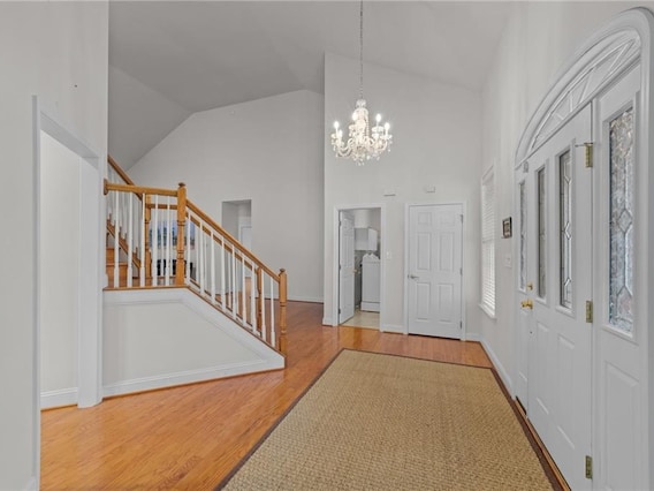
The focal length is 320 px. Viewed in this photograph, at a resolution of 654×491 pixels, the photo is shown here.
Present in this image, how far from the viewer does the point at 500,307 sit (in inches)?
140

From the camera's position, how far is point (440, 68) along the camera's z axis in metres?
4.62

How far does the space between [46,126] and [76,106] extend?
0.40m

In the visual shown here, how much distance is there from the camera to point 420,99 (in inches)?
202

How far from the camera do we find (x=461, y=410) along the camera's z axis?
2.74 meters

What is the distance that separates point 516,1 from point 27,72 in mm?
3692

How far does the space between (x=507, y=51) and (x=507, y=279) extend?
2263mm

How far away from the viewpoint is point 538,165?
244cm

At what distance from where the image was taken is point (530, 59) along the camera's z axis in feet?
8.33

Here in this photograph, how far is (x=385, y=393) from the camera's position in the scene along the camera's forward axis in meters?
3.04

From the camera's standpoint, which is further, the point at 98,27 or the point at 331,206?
the point at 331,206

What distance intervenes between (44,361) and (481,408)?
3.69 m

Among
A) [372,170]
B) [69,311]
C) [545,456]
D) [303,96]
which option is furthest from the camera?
[303,96]

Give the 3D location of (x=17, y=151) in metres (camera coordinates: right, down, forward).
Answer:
(-1.60, -0.48, 1.61)

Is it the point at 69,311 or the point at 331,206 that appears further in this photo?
the point at 331,206

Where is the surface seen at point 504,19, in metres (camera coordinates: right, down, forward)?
(1.76, -2.24, 3.26)

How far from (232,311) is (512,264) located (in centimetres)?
283

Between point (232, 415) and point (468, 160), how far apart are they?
454 centimetres

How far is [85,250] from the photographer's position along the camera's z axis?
2.65m

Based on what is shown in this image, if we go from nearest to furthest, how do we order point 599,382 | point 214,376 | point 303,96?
point 599,382
point 214,376
point 303,96

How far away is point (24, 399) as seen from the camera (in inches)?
65.8

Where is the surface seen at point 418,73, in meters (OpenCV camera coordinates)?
(1.41, -2.66, 5.04)

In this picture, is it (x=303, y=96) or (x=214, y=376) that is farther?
(x=303, y=96)
